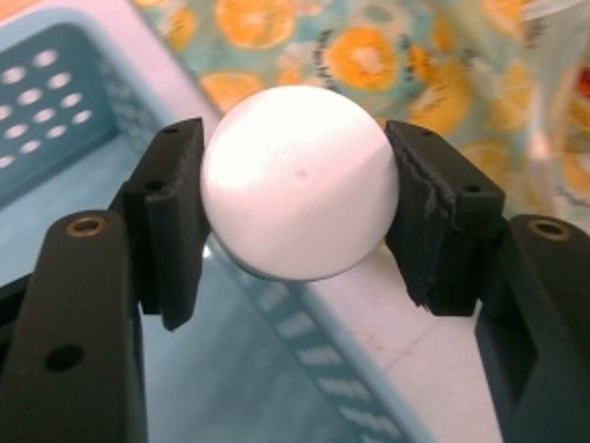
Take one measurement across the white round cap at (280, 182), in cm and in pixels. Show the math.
Physical span: about 3.9 cm
Endpoints: (203, 182), (397, 182)
Span in pixels = 397 - 203 = 194 px
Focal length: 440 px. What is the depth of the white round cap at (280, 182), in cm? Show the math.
Depth = focal length * physical span / span in pixels = 440 * 3.9 / 194 = 8.8 cm
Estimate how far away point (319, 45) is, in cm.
28.3
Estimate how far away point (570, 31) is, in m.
0.188
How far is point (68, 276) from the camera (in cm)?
6.0
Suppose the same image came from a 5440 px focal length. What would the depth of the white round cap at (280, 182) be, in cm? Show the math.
Depth = focal length * physical span / span in pixels = 5440 * 3.9 / 194 = 109.4 cm
